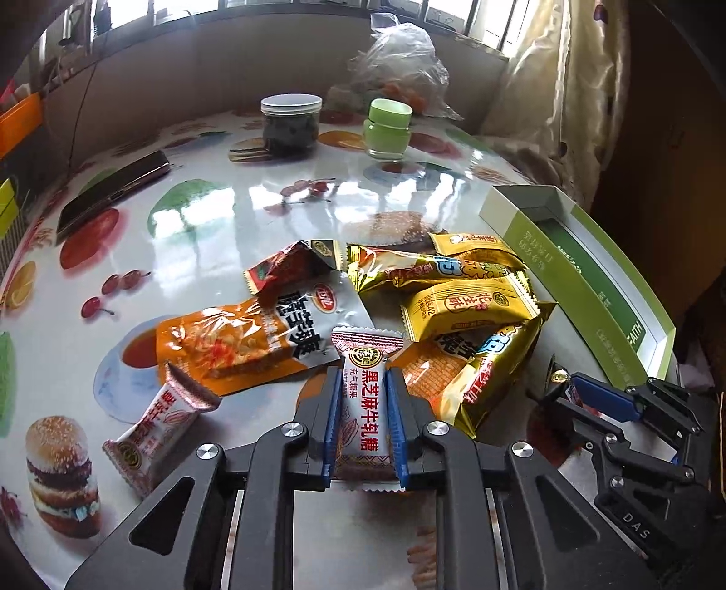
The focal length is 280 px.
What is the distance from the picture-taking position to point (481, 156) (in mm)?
360

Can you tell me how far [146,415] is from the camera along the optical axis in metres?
0.091

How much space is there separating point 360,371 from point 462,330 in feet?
0.224

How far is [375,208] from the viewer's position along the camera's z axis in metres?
0.230

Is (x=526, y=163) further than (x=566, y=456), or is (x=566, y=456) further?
(x=526, y=163)

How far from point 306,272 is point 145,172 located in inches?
10.12

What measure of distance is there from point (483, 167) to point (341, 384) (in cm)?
36.9

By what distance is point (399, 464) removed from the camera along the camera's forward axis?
0.072 m

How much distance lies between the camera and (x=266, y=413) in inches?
4.87

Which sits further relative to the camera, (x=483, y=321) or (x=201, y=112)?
(x=201, y=112)

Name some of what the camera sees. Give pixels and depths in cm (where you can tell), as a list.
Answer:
- white lid [292, 100]: 24.3 cm
- red packet [291, 268]: 15.4 cm
- green jar [388, 130]: 26.4 cm
- clear plastic bag [399, 73]
- dark phone [114, 195]

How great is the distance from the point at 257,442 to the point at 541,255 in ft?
0.781

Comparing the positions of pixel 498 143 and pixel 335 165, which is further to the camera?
pixel 498 143

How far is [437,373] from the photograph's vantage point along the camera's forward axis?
14.1cm

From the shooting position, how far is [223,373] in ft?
0.418

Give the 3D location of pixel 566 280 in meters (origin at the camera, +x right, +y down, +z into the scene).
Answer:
(0.167, -0.020, 0.181)

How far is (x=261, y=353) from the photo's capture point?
0.134 m

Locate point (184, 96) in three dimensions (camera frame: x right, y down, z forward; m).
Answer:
(-0.320, -0.379, 0.323)
